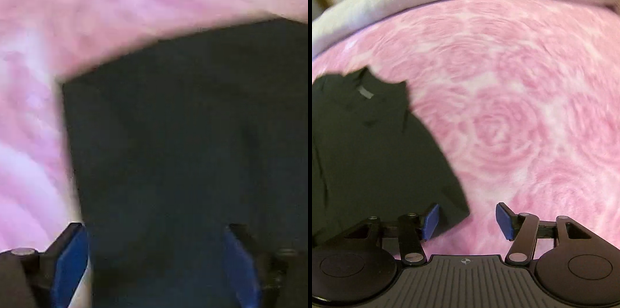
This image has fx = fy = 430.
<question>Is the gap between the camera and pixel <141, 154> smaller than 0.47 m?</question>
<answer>yes</answer>
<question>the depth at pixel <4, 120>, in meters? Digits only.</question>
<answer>0.241</answer>
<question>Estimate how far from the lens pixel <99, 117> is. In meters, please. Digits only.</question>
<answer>0.231</answer>
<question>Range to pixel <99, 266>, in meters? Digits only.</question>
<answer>0.198</answer>
